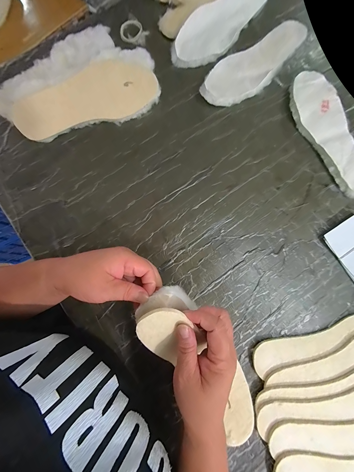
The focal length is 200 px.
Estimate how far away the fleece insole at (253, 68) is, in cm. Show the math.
Edges: (200, 95), (307, 30)
Physical size ≈ 27.0 cm
Size in pixels = sqrt((307 - 200)^2 + (95 - 30)^2) = 125 px
Distance = focal length * physical size / size in pixels = 200 * 27.0 / 125 = 43.2 cm
